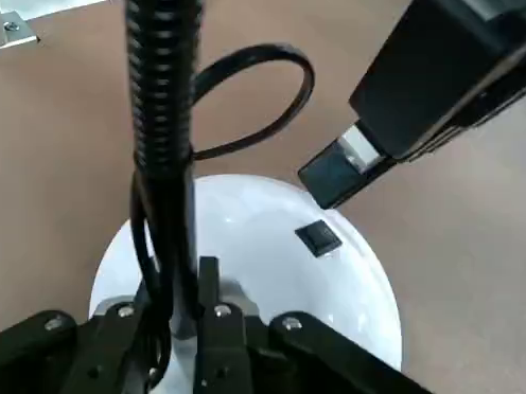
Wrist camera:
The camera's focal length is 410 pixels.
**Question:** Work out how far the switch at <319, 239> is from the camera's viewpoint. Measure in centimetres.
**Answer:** 20.4 cm

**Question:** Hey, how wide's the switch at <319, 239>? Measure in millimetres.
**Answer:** 17 mm

